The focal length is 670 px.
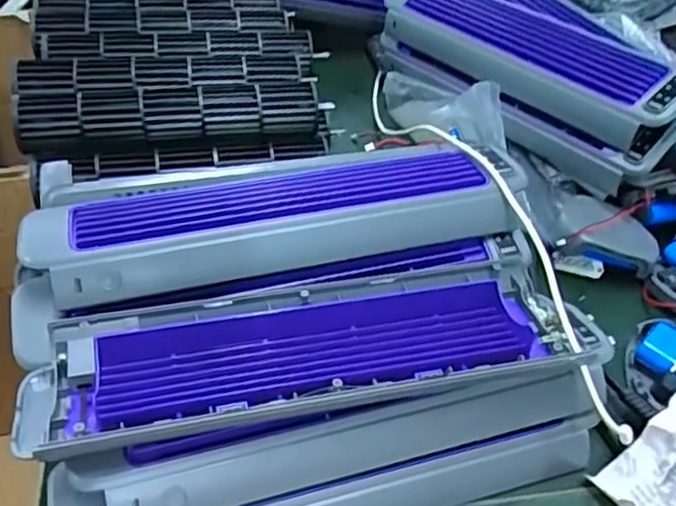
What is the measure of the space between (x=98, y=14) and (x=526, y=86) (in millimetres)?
355

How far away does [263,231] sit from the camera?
37.7 cm

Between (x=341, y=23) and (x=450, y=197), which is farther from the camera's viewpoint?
(x=341, y=23)

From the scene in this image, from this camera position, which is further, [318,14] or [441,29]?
[318,14]

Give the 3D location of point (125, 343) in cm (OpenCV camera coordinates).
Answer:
(-10.8, 4.6, 33.8)

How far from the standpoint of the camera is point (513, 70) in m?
0.52

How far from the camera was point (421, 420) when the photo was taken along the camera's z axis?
1.146 ft

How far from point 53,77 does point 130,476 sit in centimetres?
32.0

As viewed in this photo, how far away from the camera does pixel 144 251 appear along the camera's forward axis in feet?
1.18

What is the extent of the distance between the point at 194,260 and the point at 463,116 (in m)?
0.27

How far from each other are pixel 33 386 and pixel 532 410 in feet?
0.87

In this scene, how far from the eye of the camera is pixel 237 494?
322mm

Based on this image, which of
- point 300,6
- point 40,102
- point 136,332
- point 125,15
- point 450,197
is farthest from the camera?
point 300,6

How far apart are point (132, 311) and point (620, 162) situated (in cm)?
36.7

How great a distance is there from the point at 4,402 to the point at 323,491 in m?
0.79

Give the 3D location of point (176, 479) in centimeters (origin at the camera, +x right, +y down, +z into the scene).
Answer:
(-7.5, 10.6, 31.1)

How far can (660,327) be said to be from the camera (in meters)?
0.44

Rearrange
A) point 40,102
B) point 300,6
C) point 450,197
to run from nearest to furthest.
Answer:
point 450,197 < point 40,102 < point 300,6

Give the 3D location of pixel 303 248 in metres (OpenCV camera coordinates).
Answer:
(-0.020, -0.002, 0.382)

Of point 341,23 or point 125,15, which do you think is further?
point 341,23

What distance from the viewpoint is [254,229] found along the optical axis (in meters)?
0.38

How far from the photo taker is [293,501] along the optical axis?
33.2 centimetres

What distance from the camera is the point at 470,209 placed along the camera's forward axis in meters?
0.41
